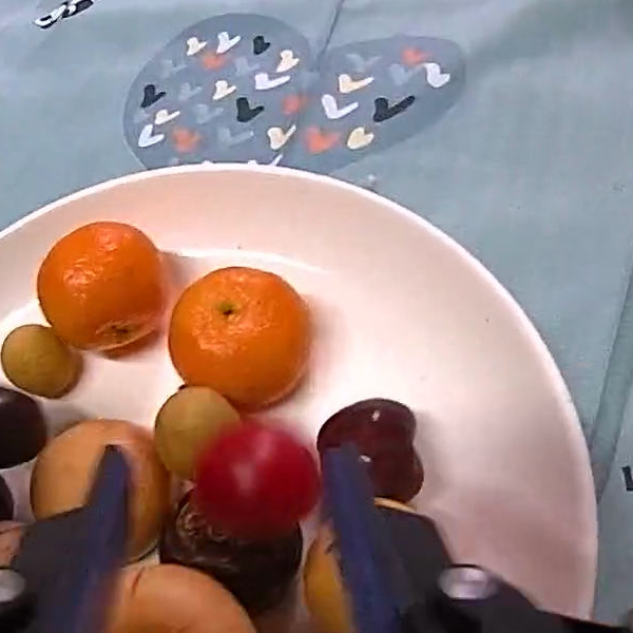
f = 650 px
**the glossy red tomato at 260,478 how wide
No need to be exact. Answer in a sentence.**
A grasp on the glossy red tomato at 260,478 requires a jaw opening of about 28 millimeters.

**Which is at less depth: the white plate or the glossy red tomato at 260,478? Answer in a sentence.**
The nearer to the camera, of the white plate and the glossy red tomato at 260,478, is the glossy red tomato.

